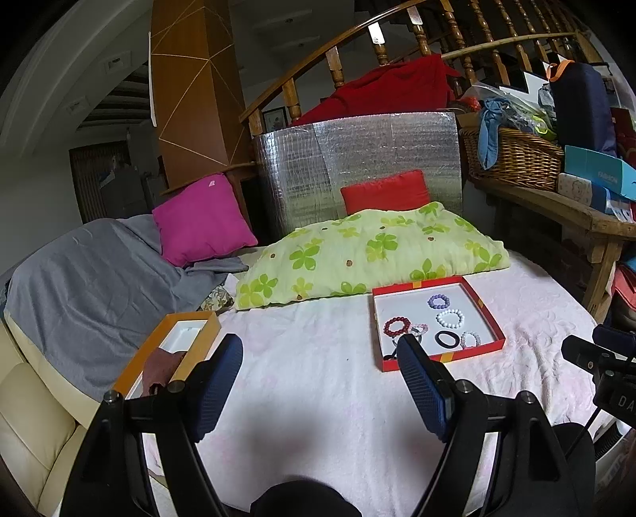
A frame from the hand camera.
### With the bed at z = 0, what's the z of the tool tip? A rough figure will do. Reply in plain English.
The drop is 295 mm.

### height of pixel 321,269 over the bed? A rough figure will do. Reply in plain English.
It's 78 mm up.

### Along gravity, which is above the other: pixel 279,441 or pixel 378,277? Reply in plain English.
Pixel 378,277 is higher.

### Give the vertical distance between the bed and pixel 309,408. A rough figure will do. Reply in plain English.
Its height is 0 mm.

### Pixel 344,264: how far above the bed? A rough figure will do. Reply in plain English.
Its height is 82 mm.

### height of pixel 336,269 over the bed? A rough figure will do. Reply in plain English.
Its height is 74 mm.

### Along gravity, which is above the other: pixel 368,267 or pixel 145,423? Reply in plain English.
Pixel 145,423 is higher.

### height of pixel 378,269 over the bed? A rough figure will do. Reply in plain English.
Its height is 62 mm.

